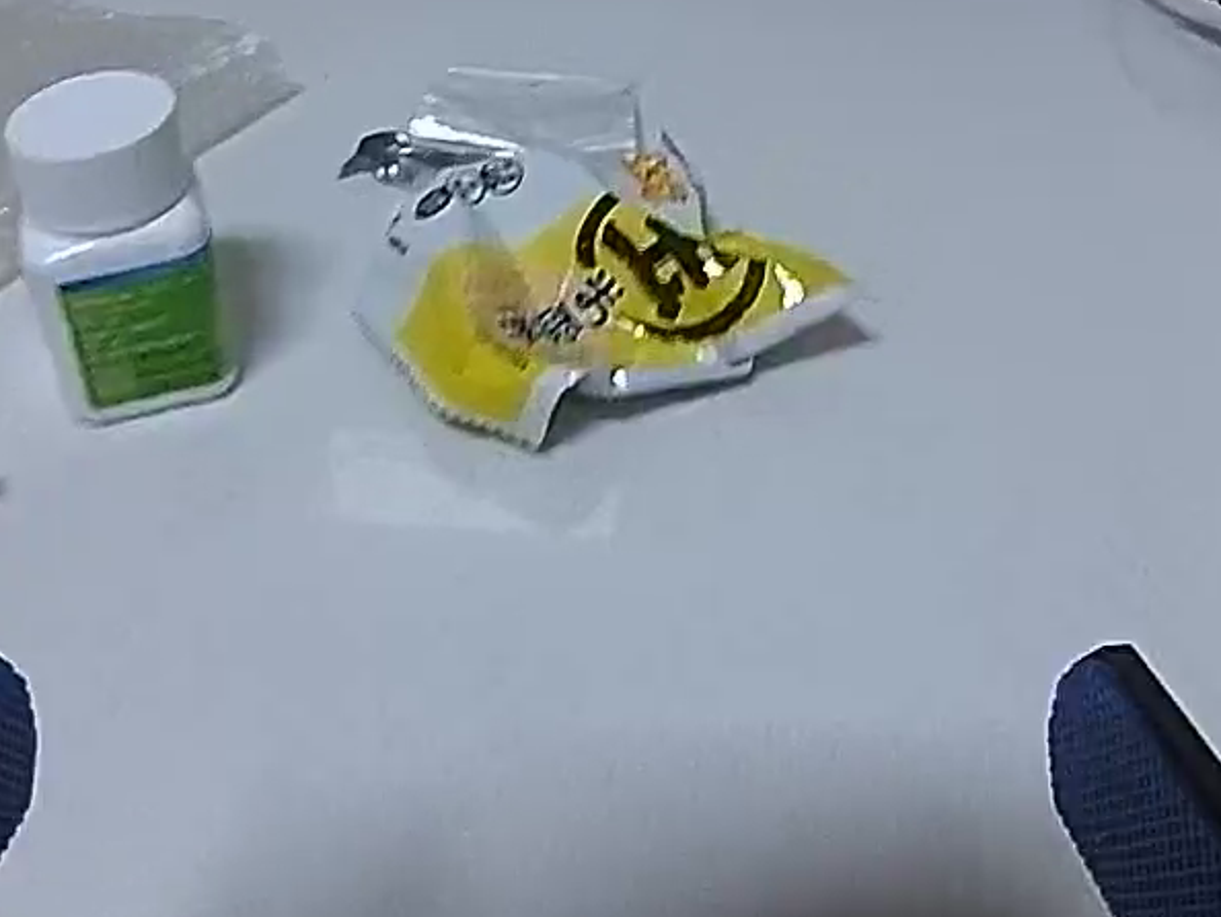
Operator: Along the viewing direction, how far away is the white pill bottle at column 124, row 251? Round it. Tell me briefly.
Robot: Maybe 25 centimeters.
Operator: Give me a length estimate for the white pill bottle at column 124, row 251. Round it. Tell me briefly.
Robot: About 8 centimeters, I think.
